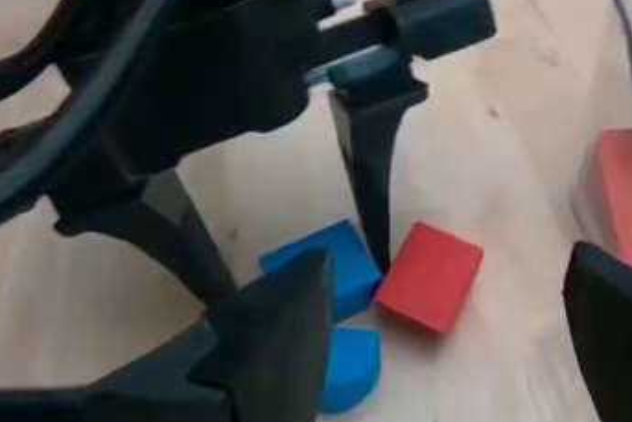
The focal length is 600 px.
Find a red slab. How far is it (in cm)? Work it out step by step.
Location: (426, 282)
Edges: (409, 322), (450, 235)
Size in the image = √((450 − 409)² + (322 − 235)²) = 96 px
Real size ≈ 3.7 cm
Distance from the camera = focal length × real size / size in the image = 600 × 3.7 / 96 = 23.1 cm
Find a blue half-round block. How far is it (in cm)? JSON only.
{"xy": [352, 362], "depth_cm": 19.5}
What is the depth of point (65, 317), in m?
0.234
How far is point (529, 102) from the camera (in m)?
0.308
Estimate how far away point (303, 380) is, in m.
0.084
